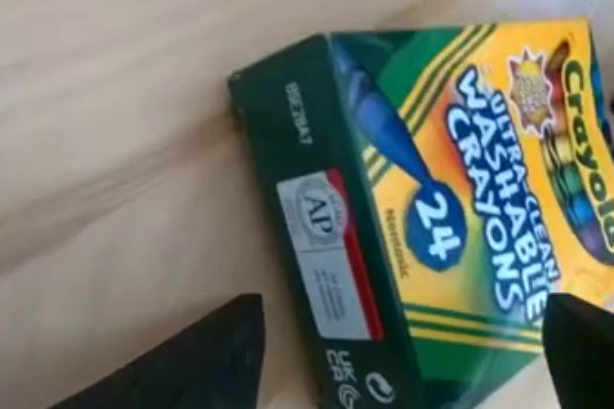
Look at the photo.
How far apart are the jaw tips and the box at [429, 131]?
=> I estimate 0.03m.
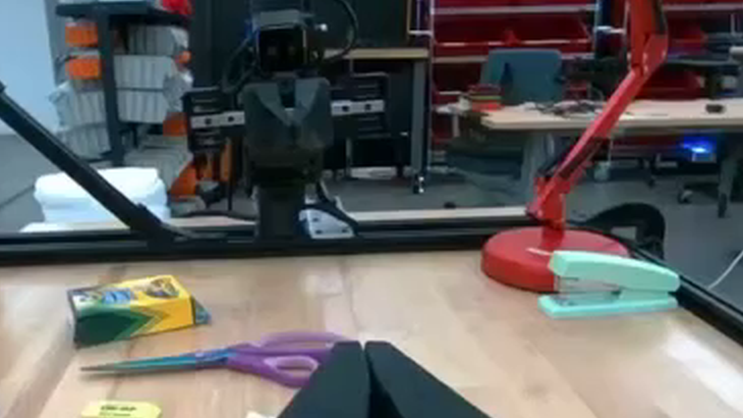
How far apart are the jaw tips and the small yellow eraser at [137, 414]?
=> I estimate 0.36m.
